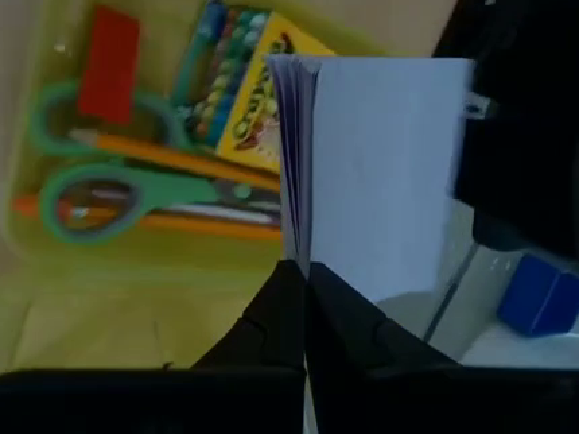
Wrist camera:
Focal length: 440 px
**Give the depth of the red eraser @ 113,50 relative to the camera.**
about 19.5 centimetres

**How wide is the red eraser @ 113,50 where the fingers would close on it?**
about 2.1 centimetres

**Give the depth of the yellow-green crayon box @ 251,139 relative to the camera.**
about 23.1 centimetres

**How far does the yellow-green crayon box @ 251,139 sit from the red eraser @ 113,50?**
about 7.9 centimetres

